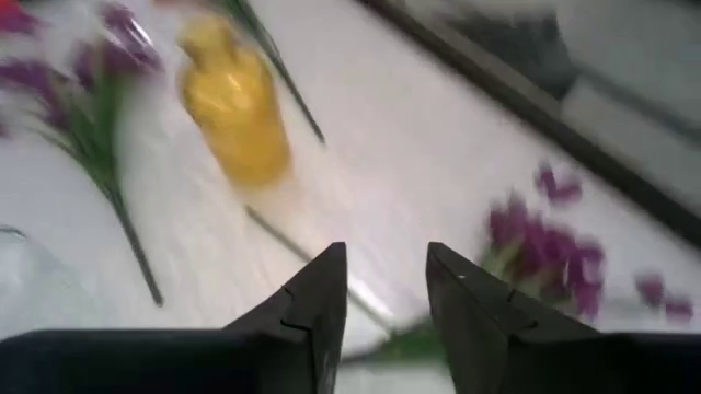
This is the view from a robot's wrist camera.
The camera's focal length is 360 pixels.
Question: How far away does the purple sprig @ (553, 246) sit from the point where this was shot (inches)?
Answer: Somewhere near 10.5 inches.

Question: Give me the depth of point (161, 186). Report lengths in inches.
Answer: I'd say 11.9 inches.

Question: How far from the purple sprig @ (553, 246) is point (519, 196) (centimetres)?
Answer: Roughly 4.8 centimetres in a straight line.

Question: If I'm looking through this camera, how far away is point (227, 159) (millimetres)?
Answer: Point (227, 159) sits about 279 millimetres away.

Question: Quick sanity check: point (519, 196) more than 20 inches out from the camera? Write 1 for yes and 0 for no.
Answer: 0

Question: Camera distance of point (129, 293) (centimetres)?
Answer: It's roughly 25.6 centimetres from the lens.

